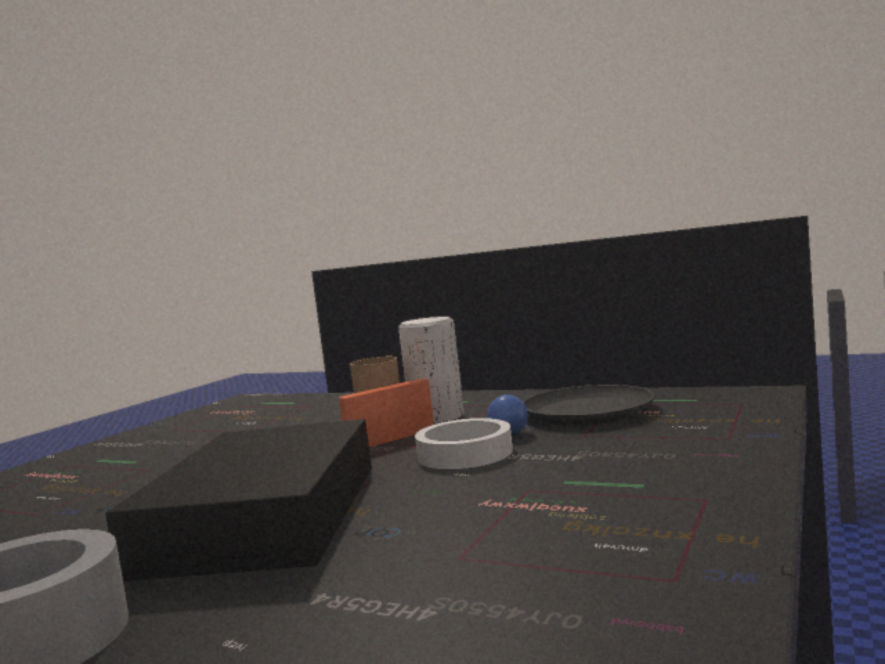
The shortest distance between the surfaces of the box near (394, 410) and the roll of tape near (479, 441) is 2.5 inches.
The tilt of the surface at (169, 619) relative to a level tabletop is 0 degrees.
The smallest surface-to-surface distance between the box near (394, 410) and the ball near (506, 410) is 3.1 inches.
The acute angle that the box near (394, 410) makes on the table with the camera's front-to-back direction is 58 degrees.
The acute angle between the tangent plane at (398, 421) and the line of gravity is 0 degrees.
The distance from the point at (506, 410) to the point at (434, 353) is 5.0 inches.
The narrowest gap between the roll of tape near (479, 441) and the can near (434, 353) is 3.3 inches.
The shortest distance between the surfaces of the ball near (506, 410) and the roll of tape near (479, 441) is 0.2 inches.
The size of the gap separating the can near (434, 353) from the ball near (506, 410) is 3.0 inches.
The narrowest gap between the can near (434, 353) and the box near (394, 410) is 0.2 inches.
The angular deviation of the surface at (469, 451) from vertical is 0 degrees.
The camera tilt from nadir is 84 degrees.
